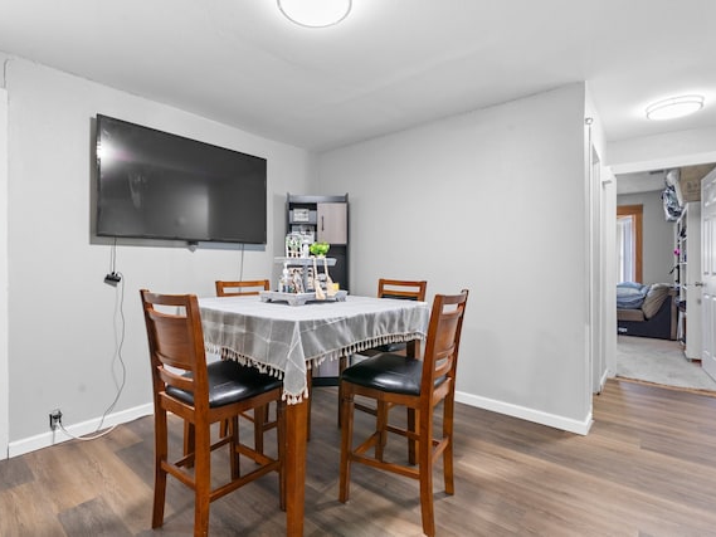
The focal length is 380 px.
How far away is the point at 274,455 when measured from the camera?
228 centimetres

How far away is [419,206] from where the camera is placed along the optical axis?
3475 mm

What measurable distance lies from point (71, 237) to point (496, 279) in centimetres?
306

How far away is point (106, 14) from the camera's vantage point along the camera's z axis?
187 cm

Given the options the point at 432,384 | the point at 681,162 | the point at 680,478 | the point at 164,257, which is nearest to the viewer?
the point at 432,384

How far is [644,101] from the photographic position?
3.02 meters

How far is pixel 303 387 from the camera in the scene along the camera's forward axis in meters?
1.41

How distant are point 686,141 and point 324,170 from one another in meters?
3.49

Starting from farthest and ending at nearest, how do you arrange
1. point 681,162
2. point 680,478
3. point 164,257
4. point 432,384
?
point 681,162
point 164,257
point 680,478
point 432,384

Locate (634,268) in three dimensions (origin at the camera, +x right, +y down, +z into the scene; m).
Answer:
(5.31, 0.00, 7.49)

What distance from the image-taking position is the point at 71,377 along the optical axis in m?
2.43

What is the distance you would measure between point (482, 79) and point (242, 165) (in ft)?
6.80

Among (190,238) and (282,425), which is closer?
(282,425)

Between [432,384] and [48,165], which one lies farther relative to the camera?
[48,165]

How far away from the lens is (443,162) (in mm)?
3318

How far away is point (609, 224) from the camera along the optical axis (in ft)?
12.6

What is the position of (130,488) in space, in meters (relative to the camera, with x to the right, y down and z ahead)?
(-1.15, 1.11, 1.88)

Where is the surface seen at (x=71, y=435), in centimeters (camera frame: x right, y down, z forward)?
(-186, 109, 240)

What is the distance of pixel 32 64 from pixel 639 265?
9.06m

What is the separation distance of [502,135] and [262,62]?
6.09 feet

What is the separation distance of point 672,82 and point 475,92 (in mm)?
1332

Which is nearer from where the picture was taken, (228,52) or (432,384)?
(432,384)

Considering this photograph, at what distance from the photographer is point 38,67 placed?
2.29 meters
